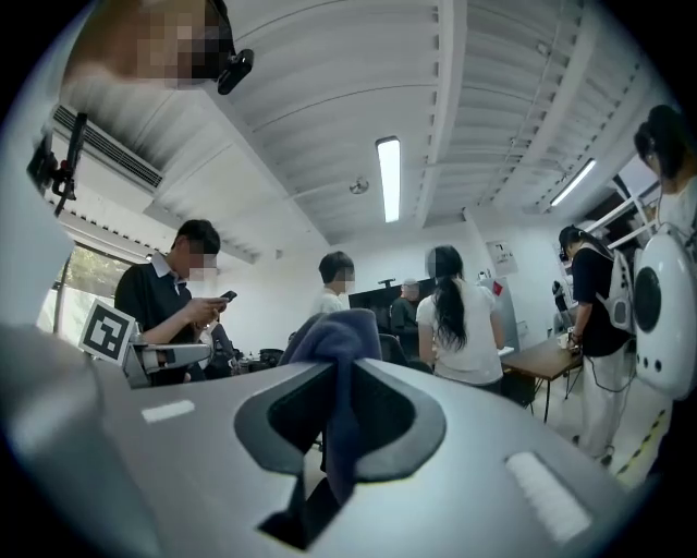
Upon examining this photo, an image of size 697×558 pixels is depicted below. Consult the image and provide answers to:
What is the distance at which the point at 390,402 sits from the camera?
6.6cm

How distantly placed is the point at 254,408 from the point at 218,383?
0.027 metres

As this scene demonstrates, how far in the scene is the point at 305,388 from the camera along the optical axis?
0.070 meters

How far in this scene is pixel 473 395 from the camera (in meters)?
0.051

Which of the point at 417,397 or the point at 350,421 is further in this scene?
the point at 350,421

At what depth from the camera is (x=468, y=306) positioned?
0.703 m

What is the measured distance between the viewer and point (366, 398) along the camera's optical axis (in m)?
0.085

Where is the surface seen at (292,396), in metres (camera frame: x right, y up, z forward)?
(-0.025, -0.053, 0.060)

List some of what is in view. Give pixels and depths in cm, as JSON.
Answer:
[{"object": "cloth", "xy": [340, 350], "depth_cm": 10.0}]

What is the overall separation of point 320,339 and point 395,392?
57mm

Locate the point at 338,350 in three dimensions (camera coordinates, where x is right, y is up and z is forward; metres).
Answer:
(-0.007, -0.049, 0.100)

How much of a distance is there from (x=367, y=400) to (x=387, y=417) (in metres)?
0.020

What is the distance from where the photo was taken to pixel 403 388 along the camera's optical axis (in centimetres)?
6.4

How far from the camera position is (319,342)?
10.2 cm

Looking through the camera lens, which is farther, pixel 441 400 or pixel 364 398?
pixel 364 398

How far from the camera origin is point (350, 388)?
0.098 meters

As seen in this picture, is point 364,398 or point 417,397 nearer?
point 417,397

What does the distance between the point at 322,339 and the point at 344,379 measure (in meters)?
0.031
